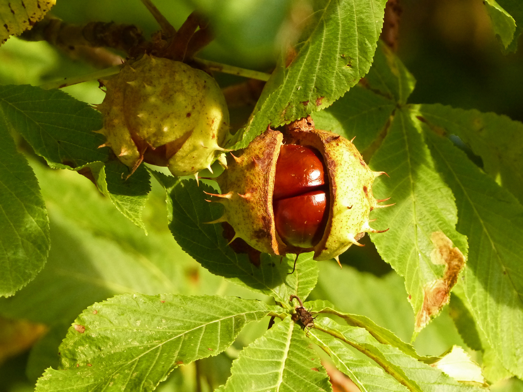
Any idea how wide the horse chestnut at (299, 192) is? Roughly is fine. -> 2 inches
What's the spatial distance between the brown twig at (85, 34) and the horse chestnut at (299, 192)? Roughly is fine. -> 4 inches
